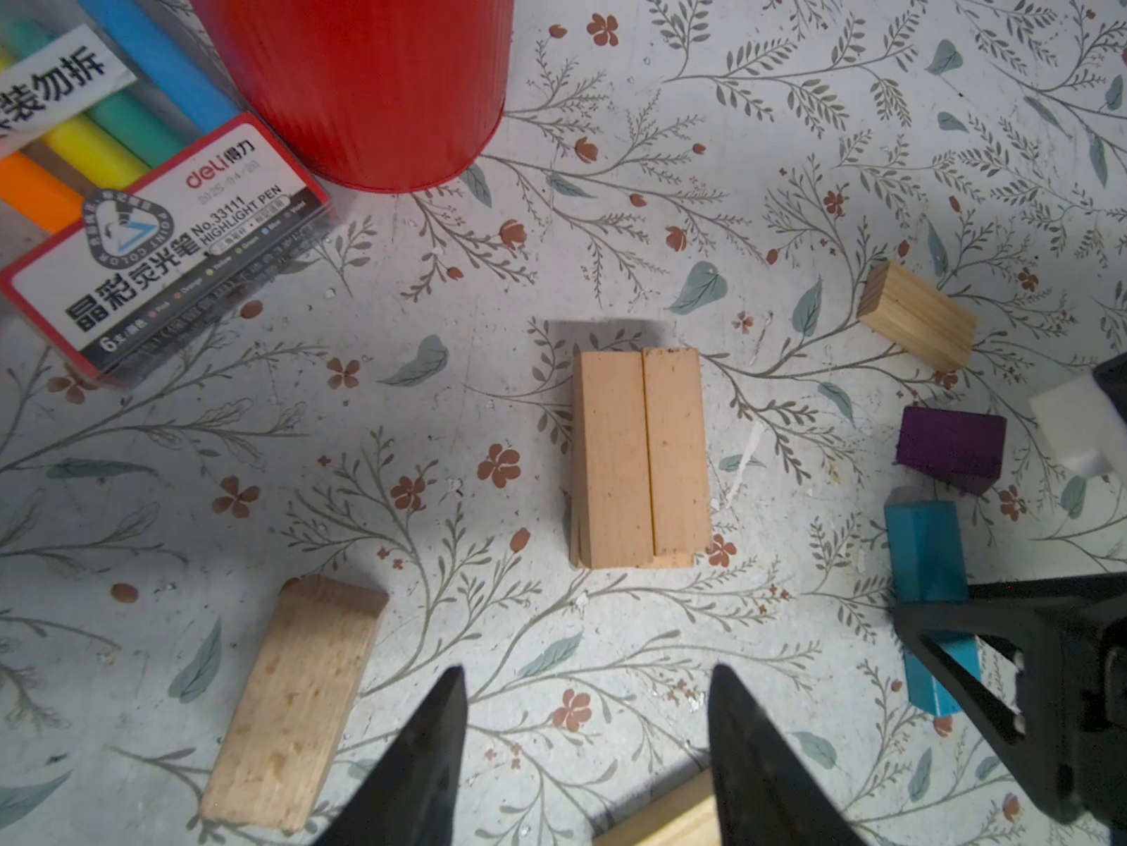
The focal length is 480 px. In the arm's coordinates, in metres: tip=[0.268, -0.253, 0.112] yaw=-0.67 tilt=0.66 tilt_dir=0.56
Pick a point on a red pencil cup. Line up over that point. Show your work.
Red pencil cup: at (376, 80)
Going straight down, the gripper lands at: (518, 600)
Error right in the image: about -0.053 m
Error up in the image: about 0.153 m
Image right, in the arm's axes = (cos(yaw), sin(yaw)) = (cos(-0.67), sin(-0.67)) = (0.784, -0.621)
Image up, in the arm's axes = (-sin(yaw), cos(yaw)) = (0.621, 0.784)
Move = error right * image right + error up * image up = -0.053 * (0.784, -0.621) + 0.153 * (0.621, 0.784) = (0.053, 0.153) m
Target = tip + move = (0.268, -0.253) + (0.053, 0.153) = (0.321, -0.100) m
Distance to move = sqrt(0.053^2 + 0.153^2) = 0.162 m
Already lined up (within 0.02 m)? 0.162 >= 0.02, so no
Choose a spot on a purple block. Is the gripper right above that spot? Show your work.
Purple block: at (949, 448)
Going straight down, the gripper lands at: (518, 600)
Error right in the image: about 0.208 m
Error up in the image: about 0.059 m
Image right, in the arm's axes = (cos(yaw), sin(yaw)) = (cos(-0.67), sin(-0.67)) = (0.784, -0.621)
Image up, in the arm's axes = (-sin(yaw), cos(yaw)) = (0.621, 0.784)
Move = error right * image right + error up * image up = 0.208 * (0.784, -0.621) + 0.059 * (0.621, 0.784) = (0.200, -0.083) m
Target = tip + move = (0.268, -0.253) + (0.200, -0.083) = (0.468, -0.336) m
Distance to move = sqrt(0.200^2 + (-0.083)^2) = 0.217 m
Lined up (within 0.02 m)? 0.217 >= 0.02, so no
